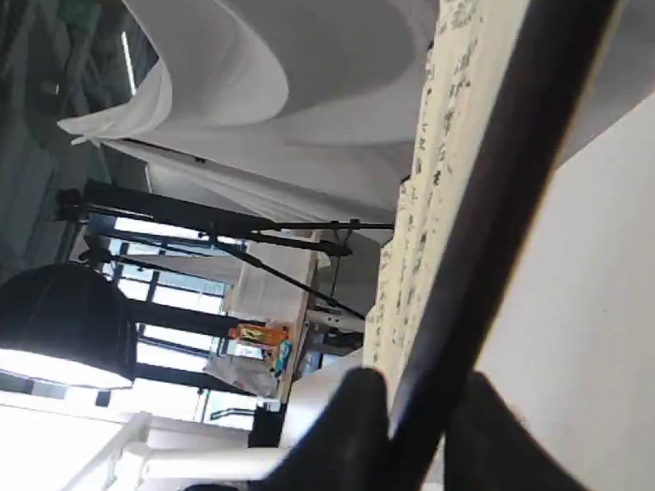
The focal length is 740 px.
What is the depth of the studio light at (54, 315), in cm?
336.0
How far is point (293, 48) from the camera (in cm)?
195.5
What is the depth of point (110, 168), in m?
6.521
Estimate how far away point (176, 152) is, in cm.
259.9
